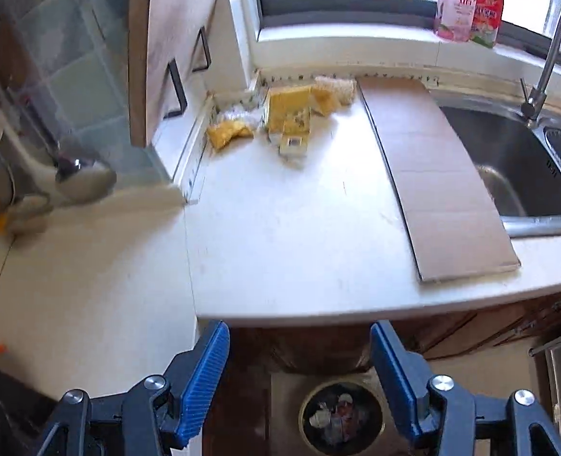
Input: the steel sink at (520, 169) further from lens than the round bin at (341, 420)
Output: No
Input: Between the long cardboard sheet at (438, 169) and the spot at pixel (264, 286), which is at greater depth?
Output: The long cardboard sheet at (438, 169)
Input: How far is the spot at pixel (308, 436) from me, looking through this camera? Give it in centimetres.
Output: About 74.7 centimetres
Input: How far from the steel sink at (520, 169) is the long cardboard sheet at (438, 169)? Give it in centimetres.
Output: About 45.3 centimetres
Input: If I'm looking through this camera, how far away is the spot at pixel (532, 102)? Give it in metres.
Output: About 0.500 metres
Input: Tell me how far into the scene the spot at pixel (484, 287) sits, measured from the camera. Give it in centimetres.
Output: About 32.7 centimetres
